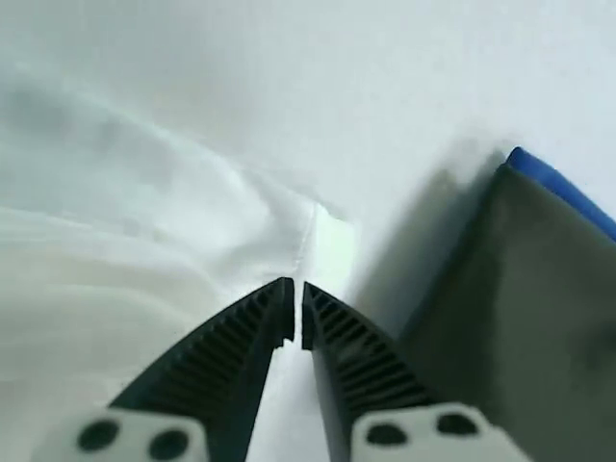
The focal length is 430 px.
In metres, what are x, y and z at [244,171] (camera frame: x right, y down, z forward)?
(-0.032, -0.026, 0.192)

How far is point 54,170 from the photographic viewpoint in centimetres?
17.9

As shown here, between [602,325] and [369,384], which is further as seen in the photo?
[602,325]

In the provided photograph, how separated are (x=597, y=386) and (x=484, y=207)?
3.48 inches

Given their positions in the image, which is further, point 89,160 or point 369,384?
point 89,160

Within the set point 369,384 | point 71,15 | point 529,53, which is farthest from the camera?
point 529,53

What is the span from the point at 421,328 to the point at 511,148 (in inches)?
4.00

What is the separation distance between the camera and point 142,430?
0.072 meters

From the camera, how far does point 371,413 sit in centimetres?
8.0

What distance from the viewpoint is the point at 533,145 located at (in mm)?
213

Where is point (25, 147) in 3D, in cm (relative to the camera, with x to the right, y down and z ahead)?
(-11.8, -3.4, 17.6)

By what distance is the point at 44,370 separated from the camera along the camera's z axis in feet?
0.607

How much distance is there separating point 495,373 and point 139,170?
16.6cm

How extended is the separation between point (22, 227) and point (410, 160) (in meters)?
0.170

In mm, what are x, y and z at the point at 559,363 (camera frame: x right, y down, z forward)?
(99, 54, 178)

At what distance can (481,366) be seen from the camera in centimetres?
16.8

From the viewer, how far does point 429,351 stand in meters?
0.172

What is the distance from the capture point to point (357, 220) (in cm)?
20.2

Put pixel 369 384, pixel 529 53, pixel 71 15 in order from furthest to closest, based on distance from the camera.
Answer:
pixel 529 53 → pixel 71 15 → pixel 369 384

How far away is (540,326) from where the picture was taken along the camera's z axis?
177 mm

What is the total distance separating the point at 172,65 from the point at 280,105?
48mm

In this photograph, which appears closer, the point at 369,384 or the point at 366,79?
the point at 369,384
